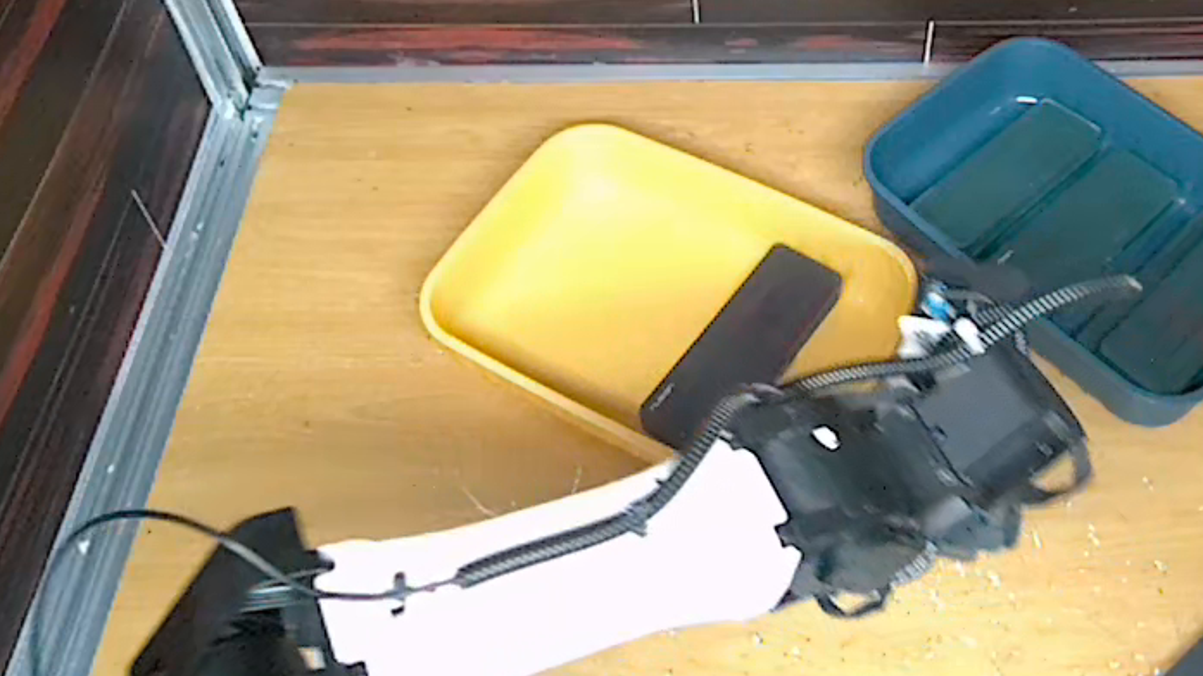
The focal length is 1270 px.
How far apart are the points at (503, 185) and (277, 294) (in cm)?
21.8
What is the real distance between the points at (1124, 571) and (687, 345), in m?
0.365
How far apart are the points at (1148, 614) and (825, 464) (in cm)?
46.5
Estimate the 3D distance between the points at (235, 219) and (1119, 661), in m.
0.816
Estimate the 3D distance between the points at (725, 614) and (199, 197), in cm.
86.1
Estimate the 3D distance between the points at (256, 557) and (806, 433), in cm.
22.6
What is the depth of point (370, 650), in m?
0.434
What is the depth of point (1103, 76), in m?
1.129
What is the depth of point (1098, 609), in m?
0.895
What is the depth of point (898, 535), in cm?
53.9
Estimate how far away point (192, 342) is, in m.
1.048
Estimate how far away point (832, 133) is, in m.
1.178
